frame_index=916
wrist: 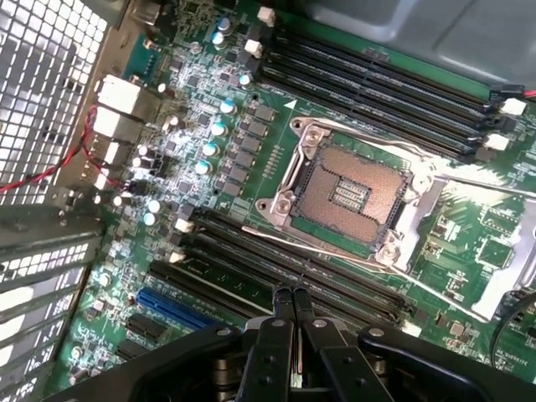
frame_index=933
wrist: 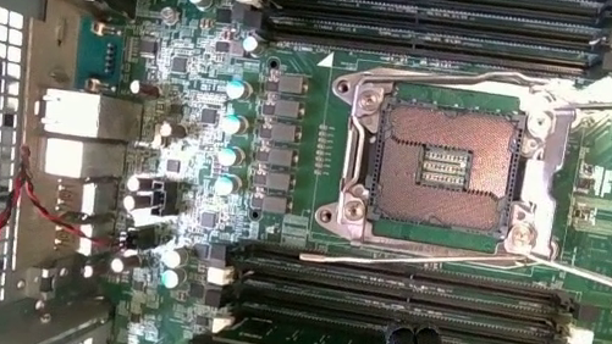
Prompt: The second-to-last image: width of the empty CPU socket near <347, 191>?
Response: Looks like 6 cm.

